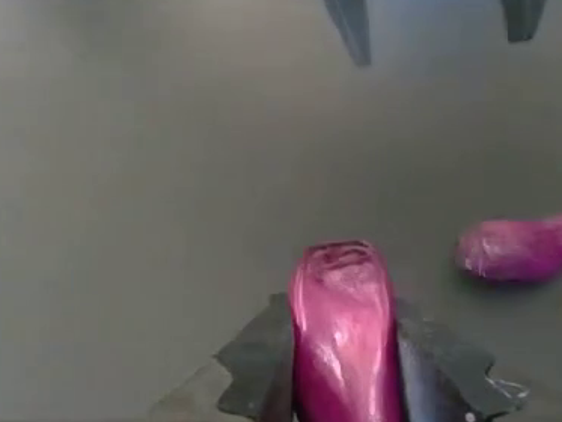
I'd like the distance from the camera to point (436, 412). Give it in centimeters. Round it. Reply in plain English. Maybe 7 centimetres.
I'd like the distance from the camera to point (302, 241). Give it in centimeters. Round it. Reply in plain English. Maybe 19 centimetres.
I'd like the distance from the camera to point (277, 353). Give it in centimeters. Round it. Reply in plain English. Maybe 8 centimetres.
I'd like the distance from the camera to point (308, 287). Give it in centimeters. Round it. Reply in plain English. Maybe 10 centimetres.
